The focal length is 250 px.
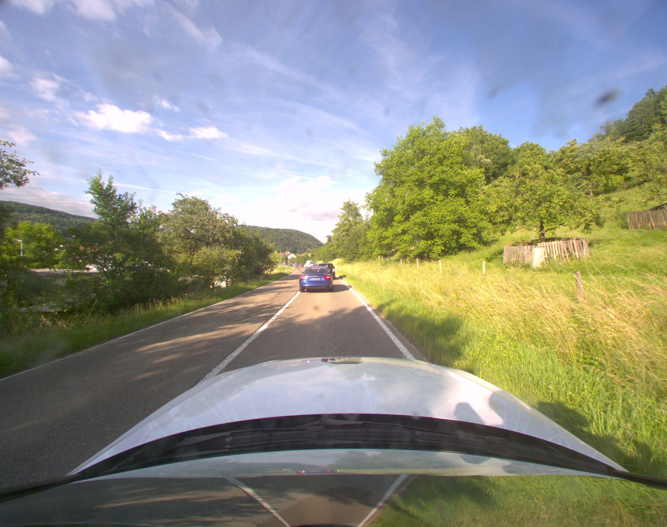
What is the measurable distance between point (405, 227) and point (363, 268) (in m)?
10.7

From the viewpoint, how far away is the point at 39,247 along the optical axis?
3178cm

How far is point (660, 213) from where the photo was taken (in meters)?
12.7

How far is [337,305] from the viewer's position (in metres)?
9.22

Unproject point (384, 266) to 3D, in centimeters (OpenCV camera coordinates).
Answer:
(465, 50, 2515)

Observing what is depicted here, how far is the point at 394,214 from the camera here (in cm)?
2195

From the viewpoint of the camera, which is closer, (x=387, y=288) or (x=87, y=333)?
(x=87, y=333)

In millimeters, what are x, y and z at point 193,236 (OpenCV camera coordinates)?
(-11030, -1963, 19088)

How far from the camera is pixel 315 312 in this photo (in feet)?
25.8

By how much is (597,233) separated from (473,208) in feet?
23.4

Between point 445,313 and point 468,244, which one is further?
point 468,244

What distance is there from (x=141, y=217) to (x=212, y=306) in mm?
4314

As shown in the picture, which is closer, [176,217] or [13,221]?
[13,221]

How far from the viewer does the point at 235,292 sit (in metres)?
13.1

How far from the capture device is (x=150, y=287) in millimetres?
9325

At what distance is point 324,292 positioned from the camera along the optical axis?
1307cm

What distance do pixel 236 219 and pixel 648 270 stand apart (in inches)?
867

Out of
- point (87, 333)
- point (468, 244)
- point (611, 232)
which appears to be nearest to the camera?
point (87, 333)

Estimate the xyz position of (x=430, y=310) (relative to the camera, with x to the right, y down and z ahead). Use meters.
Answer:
(2.78, 1.43, 7.50)

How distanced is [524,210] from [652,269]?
5.07m

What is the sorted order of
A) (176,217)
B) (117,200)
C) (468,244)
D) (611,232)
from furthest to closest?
(468,244), (176,217), (611,232), (117,200)

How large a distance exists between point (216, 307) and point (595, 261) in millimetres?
13139

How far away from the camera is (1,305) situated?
23.2ft
